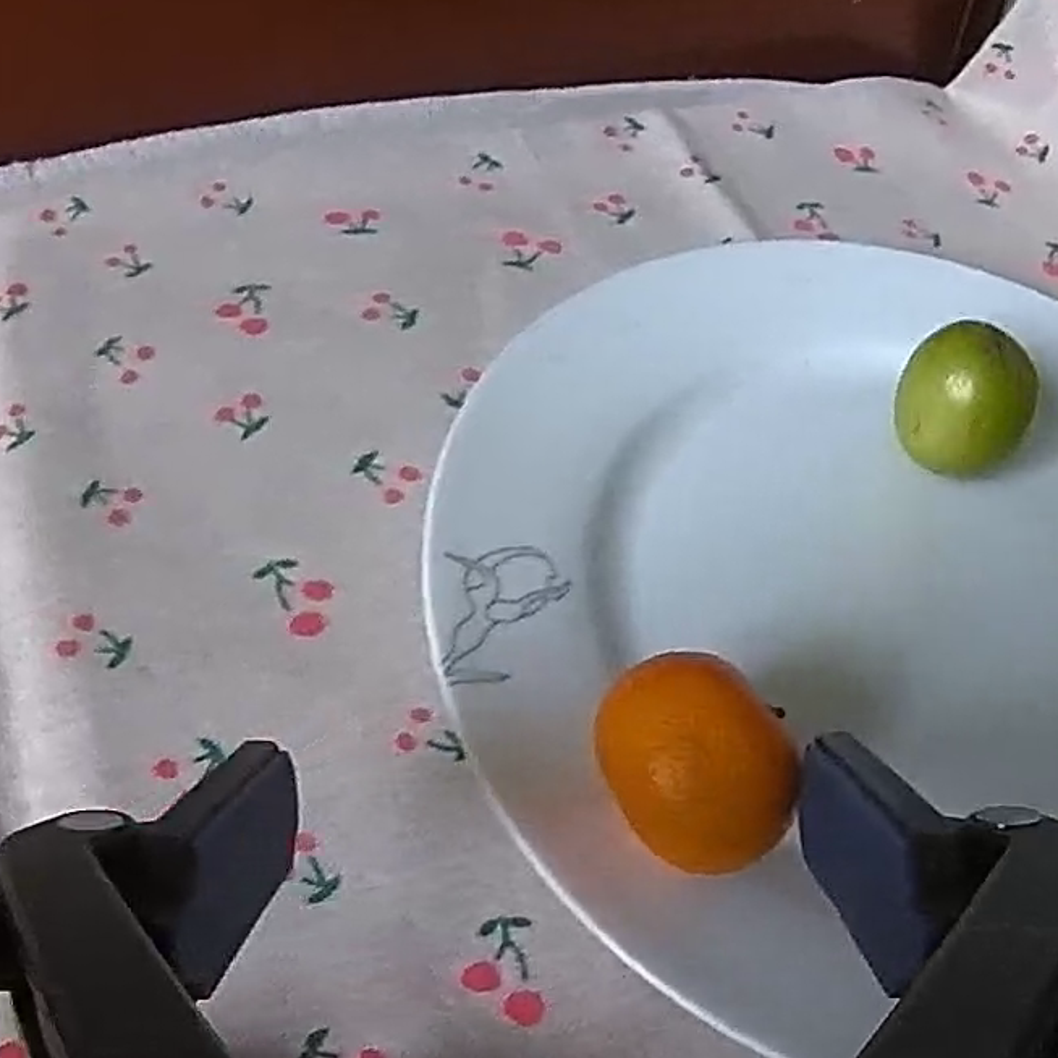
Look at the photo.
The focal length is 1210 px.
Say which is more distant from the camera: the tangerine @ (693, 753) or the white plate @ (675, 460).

It would be the white plate.

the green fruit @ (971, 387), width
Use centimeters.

It measures about 2.9 cm.

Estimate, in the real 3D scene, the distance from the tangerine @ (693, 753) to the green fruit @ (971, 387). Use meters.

They're about 0.113 m apart.

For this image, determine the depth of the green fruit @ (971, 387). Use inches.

Roughly 9.3 in from the viewpoint.

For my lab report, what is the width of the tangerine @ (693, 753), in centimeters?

Just about 3.3 cm.

